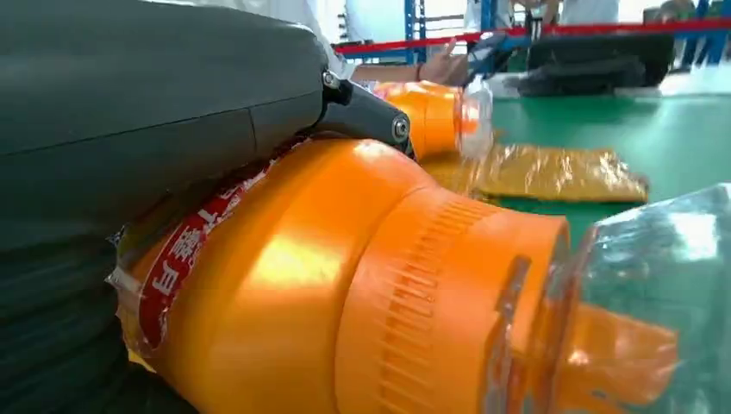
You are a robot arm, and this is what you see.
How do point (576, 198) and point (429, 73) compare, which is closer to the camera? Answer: point (576, 198)
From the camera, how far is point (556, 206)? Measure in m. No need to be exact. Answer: 0.26 meters
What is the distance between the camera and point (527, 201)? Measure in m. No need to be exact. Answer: 0.27 meters
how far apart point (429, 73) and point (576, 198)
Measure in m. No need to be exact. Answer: 0.63 meters
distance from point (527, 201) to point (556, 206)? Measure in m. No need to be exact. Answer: 0.02 meters
